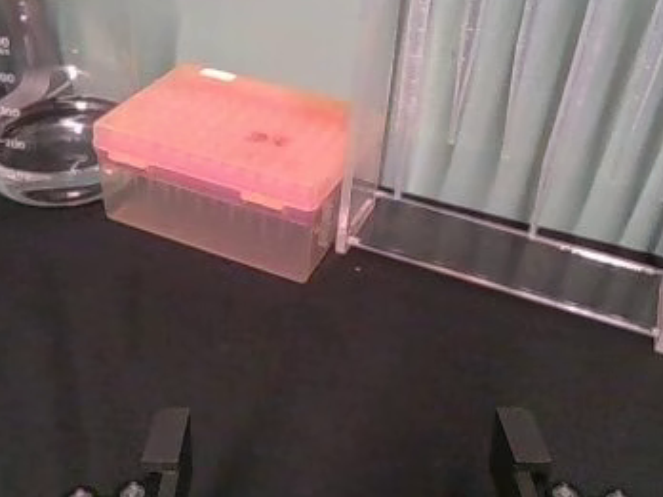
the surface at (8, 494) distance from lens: 25 centimeters
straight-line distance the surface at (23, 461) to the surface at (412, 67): 24 centimeters
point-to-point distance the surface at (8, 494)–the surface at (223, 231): 14 centimeters
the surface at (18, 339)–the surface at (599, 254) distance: 27 centimeters
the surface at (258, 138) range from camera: 35 centimeters
